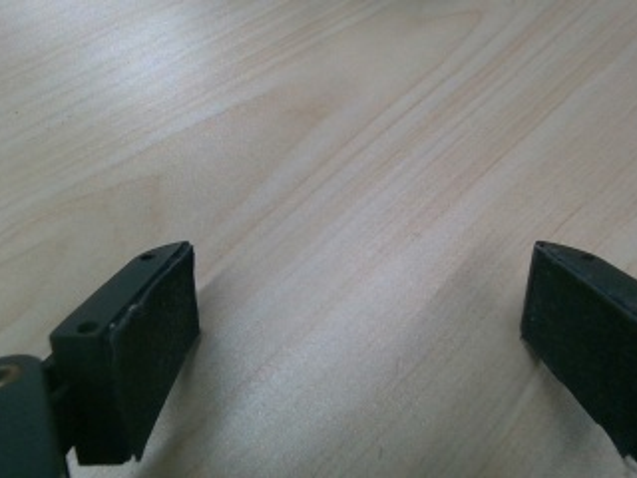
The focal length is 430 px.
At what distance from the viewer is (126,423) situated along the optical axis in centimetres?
6.5

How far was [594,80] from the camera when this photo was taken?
5.70 inches

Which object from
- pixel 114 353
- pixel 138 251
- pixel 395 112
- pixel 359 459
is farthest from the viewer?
pixel 395 112

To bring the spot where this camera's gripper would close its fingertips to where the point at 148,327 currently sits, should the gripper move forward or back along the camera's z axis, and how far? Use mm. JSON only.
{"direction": "back", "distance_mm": 41}

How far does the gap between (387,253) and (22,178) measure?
0.357 feet

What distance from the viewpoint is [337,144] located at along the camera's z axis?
13.1 centimetres

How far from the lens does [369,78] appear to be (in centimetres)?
14.5

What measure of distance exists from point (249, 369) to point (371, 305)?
0.03 meters

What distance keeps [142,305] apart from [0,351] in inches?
2.38

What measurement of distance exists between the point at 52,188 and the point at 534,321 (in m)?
0.13

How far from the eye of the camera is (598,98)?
0.461 ft

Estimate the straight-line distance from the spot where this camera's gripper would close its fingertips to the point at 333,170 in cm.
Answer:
3.1

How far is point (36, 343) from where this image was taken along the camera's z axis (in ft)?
0.34

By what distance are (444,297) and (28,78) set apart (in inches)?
5.97

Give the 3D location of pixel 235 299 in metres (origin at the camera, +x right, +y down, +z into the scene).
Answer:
(-0.021, 0.015, 0.109)

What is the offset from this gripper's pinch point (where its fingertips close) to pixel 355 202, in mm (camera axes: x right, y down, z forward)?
(0, -17, 10)

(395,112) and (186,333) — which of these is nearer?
(186,333)

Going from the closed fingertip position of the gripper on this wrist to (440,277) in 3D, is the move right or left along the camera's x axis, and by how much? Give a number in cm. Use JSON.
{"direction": "right", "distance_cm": 2.2}

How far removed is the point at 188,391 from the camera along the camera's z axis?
0.10 m

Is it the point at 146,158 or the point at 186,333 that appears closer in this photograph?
the point at 186,333

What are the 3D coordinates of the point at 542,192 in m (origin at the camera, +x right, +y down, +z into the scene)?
(0.064, -0.013, 0.123)

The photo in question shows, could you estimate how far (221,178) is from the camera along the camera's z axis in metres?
0.13

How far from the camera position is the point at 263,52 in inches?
5.95

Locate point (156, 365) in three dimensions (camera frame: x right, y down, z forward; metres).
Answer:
(-0.028, 0.022, 0.074)

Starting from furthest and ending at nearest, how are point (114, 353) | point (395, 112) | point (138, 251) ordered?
1. point (395, 112)
2. point (138, 251)
3. point (114, 353)

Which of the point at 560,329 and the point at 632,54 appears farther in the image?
the point at 632,54

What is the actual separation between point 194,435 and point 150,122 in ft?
0.31
